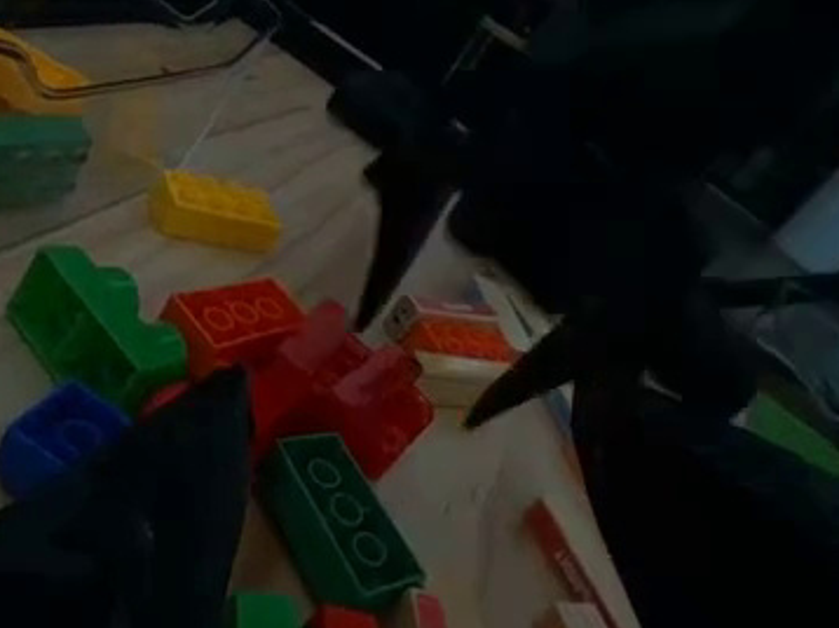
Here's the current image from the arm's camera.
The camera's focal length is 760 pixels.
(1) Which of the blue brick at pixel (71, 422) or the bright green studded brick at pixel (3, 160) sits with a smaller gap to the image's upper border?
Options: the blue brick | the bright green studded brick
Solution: the bright green studded brick
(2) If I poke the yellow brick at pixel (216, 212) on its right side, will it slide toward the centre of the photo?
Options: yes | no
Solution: no
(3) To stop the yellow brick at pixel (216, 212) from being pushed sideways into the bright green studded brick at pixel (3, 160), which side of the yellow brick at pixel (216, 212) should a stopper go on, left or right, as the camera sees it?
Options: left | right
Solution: left
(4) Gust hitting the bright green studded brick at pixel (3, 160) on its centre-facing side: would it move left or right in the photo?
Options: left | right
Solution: left
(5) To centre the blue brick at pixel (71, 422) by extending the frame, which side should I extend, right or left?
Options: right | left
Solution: left
